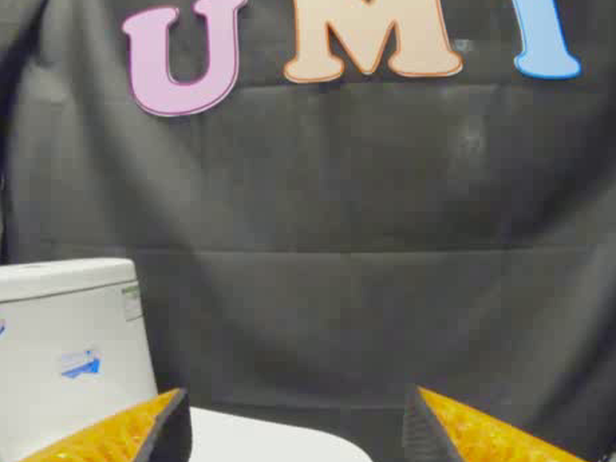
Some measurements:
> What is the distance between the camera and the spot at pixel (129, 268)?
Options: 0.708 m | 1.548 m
0.708 m
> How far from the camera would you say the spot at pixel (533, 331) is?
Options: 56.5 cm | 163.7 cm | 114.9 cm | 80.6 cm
80.6 cm
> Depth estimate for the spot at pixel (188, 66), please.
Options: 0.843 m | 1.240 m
0.843 m
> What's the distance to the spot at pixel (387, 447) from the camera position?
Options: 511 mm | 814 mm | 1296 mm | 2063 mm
814 mm
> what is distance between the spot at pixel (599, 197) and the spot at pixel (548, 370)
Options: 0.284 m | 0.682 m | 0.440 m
0.440 m
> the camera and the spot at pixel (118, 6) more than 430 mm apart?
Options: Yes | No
Yes
